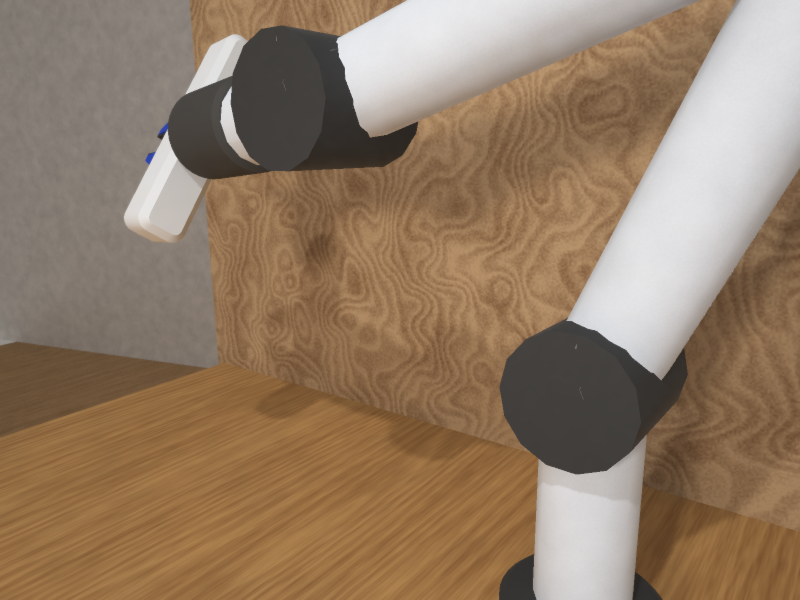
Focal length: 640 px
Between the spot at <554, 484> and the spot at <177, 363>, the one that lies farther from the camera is the spot at <177, 363>.
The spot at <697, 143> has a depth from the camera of 241mm.
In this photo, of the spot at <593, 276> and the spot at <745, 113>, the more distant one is the spot at <593, 276>.
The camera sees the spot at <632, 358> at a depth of 273mm.
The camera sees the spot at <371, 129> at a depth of 307mm.
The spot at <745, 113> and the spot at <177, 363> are 3712mm apart.
